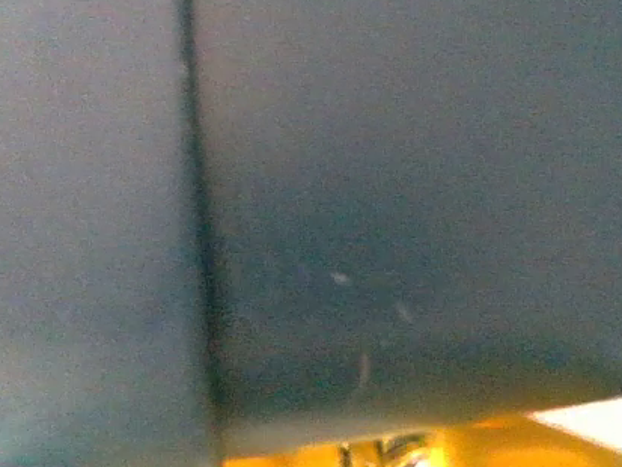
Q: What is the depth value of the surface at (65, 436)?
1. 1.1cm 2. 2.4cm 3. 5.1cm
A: 3. 5.1cm
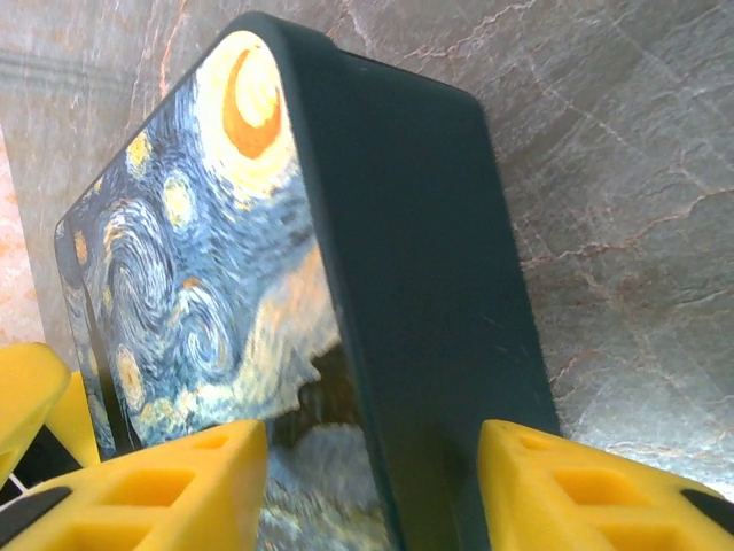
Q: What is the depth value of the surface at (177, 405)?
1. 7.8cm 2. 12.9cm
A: 2. 12.9cm
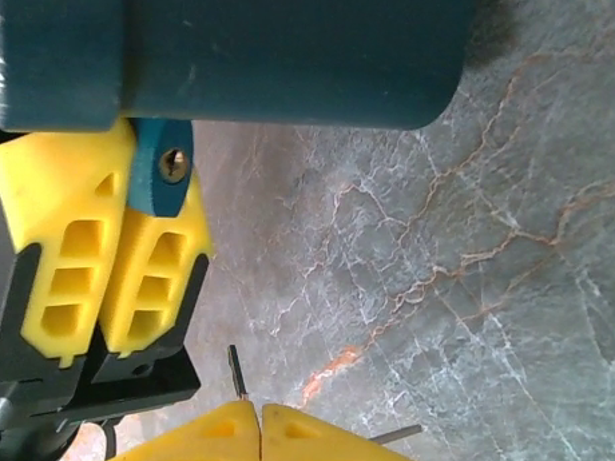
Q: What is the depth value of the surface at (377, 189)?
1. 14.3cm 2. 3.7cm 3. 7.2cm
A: 1. 14.3cm
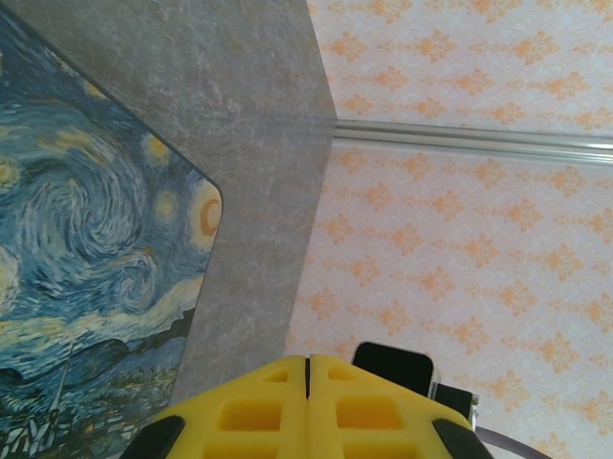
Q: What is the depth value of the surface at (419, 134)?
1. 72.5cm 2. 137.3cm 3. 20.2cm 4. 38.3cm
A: 1. 72.5cm
